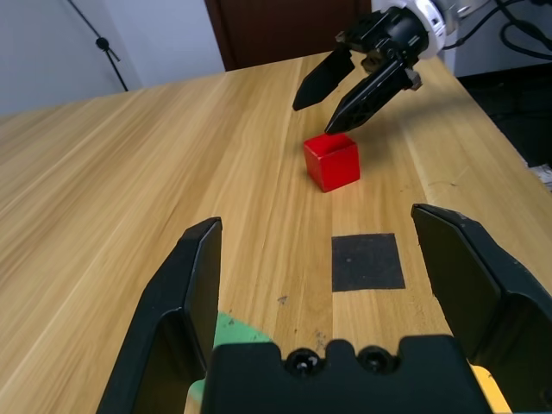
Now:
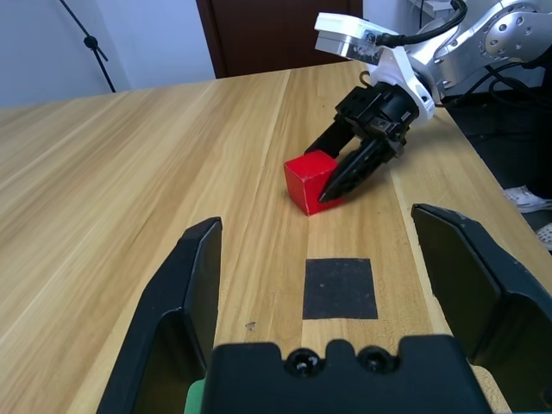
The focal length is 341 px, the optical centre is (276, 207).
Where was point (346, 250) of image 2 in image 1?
[370, 226]
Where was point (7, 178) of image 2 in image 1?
[38, 176]
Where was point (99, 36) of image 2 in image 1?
[110, 37]
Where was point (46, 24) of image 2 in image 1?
[59, 28]
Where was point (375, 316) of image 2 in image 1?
[403, 286]
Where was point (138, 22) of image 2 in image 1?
[147, 21]
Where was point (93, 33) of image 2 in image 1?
[104, 34]
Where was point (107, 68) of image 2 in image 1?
[119, 69]
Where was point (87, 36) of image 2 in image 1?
[98, 38]
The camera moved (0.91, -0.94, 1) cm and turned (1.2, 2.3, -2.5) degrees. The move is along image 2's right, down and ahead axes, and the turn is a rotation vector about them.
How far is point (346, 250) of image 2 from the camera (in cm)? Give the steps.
Match in image 1: (370, 226)
Lens distortion: small
Without the rotation = (370, 226) rotated by (-1.2, -2.3, 2.5) degrees = (354, 237)
Parallax in y = 237 - 250 = -13 px
Pixels from centre = 237 - 207 = 30 px
Depth = (focal length * move down - pixels from centre * move ahead) / parallax = (341 * (-0.94) - 30 * 1) / (-13) = (-320.54 - 30) / (-13) = -350.54 / (-13) = 27.0 cm
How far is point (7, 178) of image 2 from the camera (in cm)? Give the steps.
Match in image 1: (38, 176)
Lens distortion: small
Without the rotation = (38, 176) rotated by (-1.2, -2.3, 2.5) degrees = (19, 171)
Parallax in x = 19 - 7 = 12 px
Pixels from centre = 19 - 276 = -257 px
Depth = (focal length * move right - pixels from centre * move ahead) / parallax = (341 * 0.91 - (-257) * 1) / 12 = (310.31 - (-257)) / 12 = 567.31 / 12 = 47.3 cm
